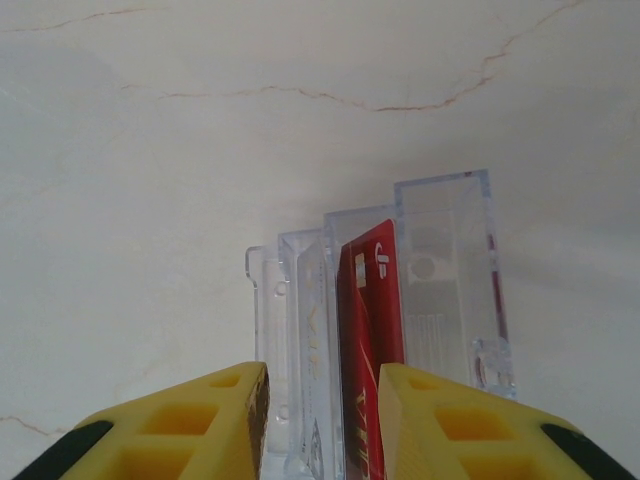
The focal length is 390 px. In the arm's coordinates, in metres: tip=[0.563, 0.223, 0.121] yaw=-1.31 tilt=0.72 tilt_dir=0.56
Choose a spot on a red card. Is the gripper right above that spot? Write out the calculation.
Red card: at (373, 300)
Going straight down, the gripper lands at: (348, 367)
Error right in the picture ≈ 0.010 m
Error up in the picture ≈ 0.020 m
Picture right, in the arm's axes = (cos(yaw), sin(yaw)) = (cos(-1.31), sin(-1.31)) = (0.258, -0.966)
Picture up, in the arm's axes = (-sin(yaw), cos(yaw)) = (0.966, 0.258)
Move = error right · picture right + error up · picture up = 0.010 · (0.258, -0.966) + 0.020 · (0.966, 0.258) = (0.022, -0.004) m
Target = tip + move = (0.563, 0.223) + (0.022, -0.004) = (0.585, 0.219) m
Length of the move = √(0.022² + (-0.004)²) = 0.022 m
Lined up (within 0.02 m)? 0.022 ≥ 0.02, so no
